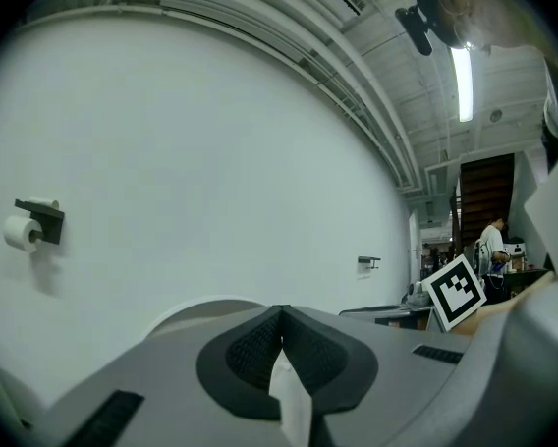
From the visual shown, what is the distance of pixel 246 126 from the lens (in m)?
0.62

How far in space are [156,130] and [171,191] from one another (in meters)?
0.24

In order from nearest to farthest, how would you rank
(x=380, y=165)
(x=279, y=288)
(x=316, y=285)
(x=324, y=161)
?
(x=279, y=288)
(x=316, y=285)
(x=324, y=161)
(x=380, y=165)

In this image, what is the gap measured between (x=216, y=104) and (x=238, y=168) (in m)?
0.34

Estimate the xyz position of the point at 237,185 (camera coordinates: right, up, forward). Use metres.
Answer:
(-0.160, 0.149, 0.554)

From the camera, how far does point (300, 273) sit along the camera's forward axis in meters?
0.68

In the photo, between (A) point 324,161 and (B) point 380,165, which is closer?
(A) point 324,161

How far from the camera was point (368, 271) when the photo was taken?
3.833 ft

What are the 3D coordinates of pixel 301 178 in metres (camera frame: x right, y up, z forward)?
(0.118, 0.242, 0.777)

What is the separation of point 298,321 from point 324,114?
1.49m

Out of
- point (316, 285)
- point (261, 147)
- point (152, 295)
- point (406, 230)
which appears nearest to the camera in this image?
point (152, 295)

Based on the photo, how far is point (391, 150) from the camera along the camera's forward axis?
179.1 centimetres

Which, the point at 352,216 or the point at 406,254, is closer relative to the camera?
the point at 352,216

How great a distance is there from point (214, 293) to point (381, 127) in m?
2.10

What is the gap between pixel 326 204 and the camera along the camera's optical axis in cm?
88.1

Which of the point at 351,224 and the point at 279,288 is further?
the point at 351,224

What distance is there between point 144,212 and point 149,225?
1.67 inches

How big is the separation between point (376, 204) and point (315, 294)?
1330mm

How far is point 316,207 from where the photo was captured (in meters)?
0.82

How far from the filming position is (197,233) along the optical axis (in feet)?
1.46

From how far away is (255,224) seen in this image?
0.58 m

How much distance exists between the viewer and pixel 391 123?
136.6 cm

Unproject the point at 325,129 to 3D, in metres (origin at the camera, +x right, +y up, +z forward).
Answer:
(0.369, 0.754, 1.055)
